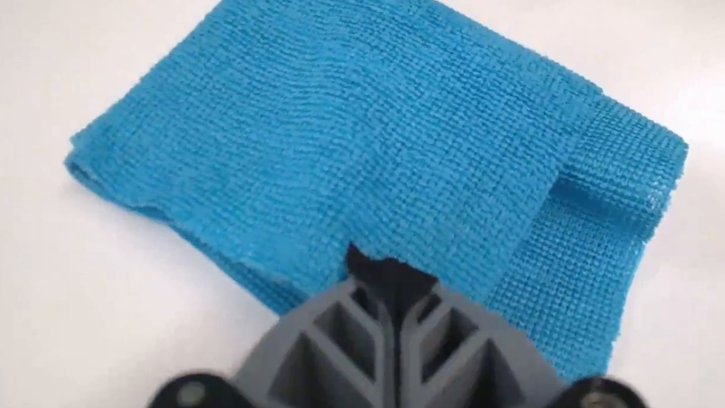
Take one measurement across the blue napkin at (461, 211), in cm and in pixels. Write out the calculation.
Physical span ~ 15.1 cm
Edges: (166, 56), (624, 297)
Span in pixels = sqrt((624 - 166)**2 + (297 - 56)**2) = 518 px
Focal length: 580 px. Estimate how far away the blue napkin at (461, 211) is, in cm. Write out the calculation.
Depth = focal length * physical span / span in pixels = 580 * 15.1 / 518 = 16.9 cm
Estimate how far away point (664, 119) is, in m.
0.199
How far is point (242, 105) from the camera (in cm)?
16.8
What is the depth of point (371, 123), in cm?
16.1
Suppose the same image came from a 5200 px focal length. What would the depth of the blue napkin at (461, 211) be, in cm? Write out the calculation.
Depth = focal length * physical span / span in pixels = 5200 * 15.1 / 518 = 151.6 cm
